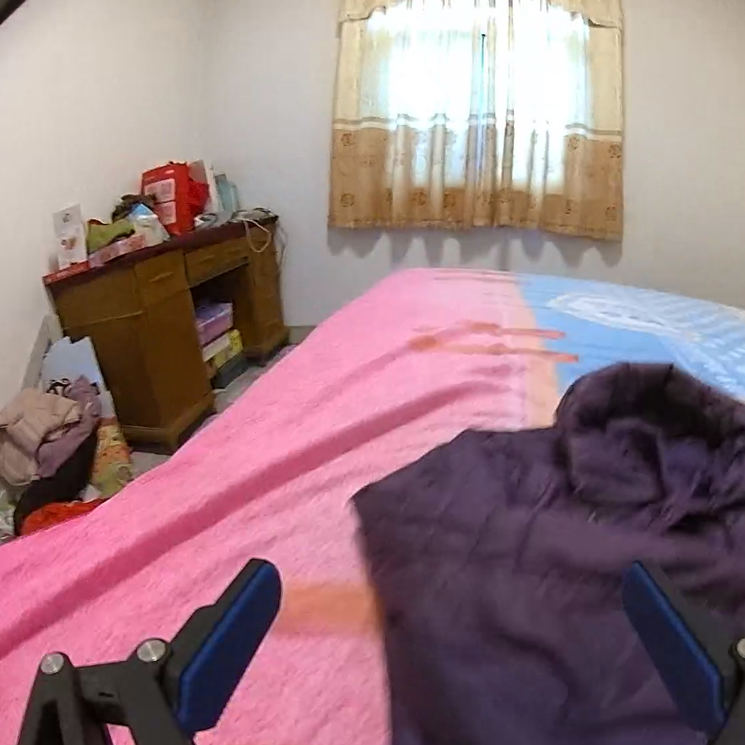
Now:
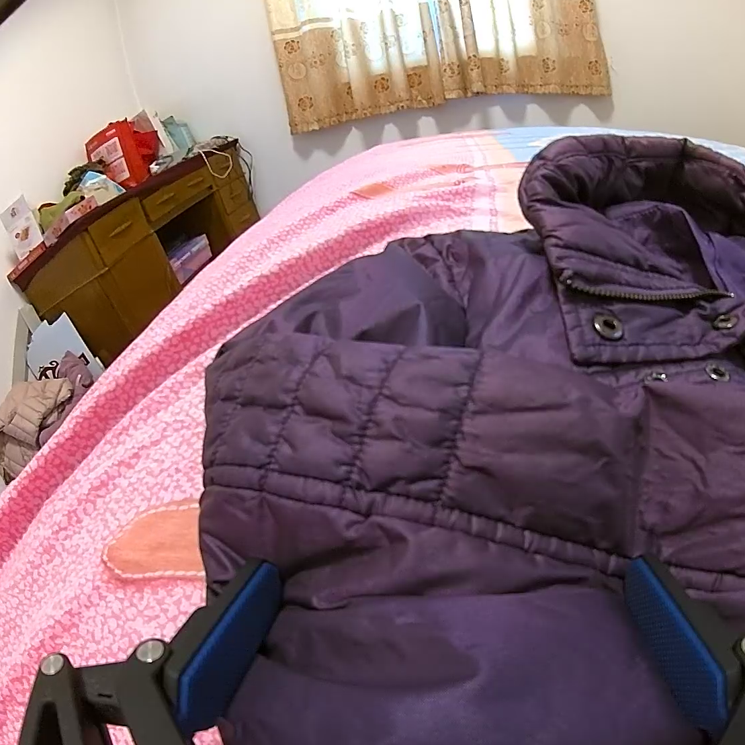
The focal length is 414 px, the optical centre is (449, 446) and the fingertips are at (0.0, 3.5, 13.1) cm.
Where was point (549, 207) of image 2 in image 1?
[575, 435]
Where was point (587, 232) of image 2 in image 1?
[594, 457]
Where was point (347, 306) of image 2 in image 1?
[445, 483]
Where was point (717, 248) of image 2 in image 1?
[673, 457]
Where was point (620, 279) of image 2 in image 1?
[607, 490]
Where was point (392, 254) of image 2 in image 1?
[466, 443]
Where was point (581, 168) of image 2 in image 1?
[597, 400]
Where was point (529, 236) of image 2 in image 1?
[552, 438]
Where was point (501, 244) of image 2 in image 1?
[537, 448]
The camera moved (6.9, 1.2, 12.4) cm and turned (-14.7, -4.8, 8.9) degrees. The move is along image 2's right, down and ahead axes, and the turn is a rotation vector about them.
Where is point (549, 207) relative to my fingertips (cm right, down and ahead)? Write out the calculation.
Match in image 1: (575, 435)
Lens distortion: too large to triangulate
Estimated depth ~ 21.1 cm
Right of the camera ~ 6.0 cm
Down from the camera ~ -14.2 cm
Offset = (right, down, depth) - fingertips = (6.0, -14.2, 21.1) - (0.0, 3.5, 13.1) = (6.0, -17.7, 8.0) cm
Between the fingers? no
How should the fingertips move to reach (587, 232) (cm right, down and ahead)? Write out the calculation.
Match in image 1: (594, 457)
Lens distortion: too large to triangulate
Estimated depth ~ 19.0 cm
Right of the camera ~ 7.3 cm
Down from the camera ~ -11.4 cm
Offset = (right, down, depth) - fingertips = (7.3, -11.4, 19.0) - (0.0, 3.5, 13.1) = (7.3, -14.9, 5.9) cm
Between the fingers? no
